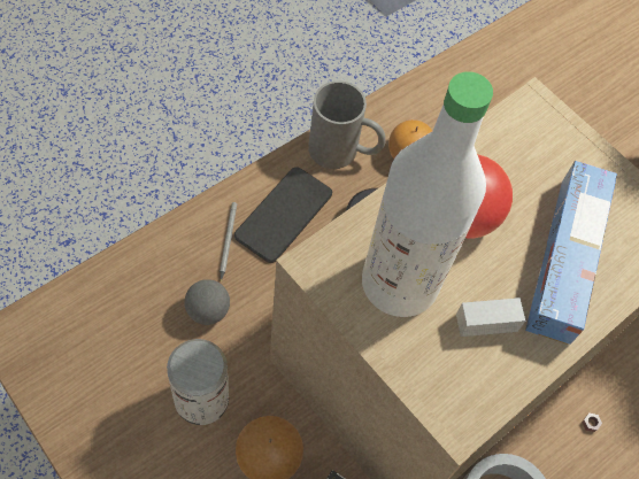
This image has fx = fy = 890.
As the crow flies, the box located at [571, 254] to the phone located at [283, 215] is 45.7 cm.
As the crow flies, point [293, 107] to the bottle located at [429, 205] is 164.4 cm.
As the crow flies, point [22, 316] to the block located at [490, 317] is 60.5 cm.
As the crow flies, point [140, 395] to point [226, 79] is 136.9 cm.
